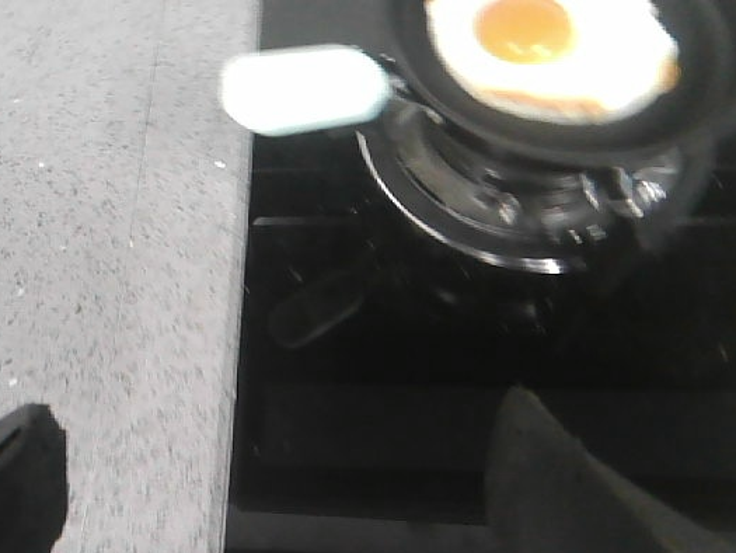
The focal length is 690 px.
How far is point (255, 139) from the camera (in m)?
0.378
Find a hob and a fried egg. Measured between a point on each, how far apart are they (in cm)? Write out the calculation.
Hob: pixel (372, 449), depth ≈ 30.3 cm
Fried egg: pixel (546, 49), depth ≈ 29.6 cm
Offset in the image plane ≈ 18.7 cm
Depth offset = 30.3 - 29.6 = 0.7 cm
Distance = sqrt(offset in the image plane^2 + depth offset^2) = sqrt(18.7^2 + 0.7^2) = 18.7 cm
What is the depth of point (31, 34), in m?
0.420
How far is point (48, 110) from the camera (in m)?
0.393
